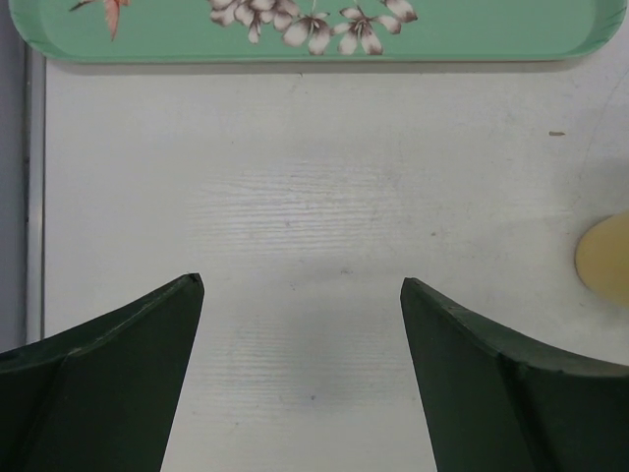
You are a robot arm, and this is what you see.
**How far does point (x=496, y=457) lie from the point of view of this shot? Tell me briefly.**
Roughly 7.5 centimetres.

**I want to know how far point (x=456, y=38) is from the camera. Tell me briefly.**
It's about 29.1 centimetres away.

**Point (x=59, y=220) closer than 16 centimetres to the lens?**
No

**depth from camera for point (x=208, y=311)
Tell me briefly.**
Approximately 28.7 centimetres.

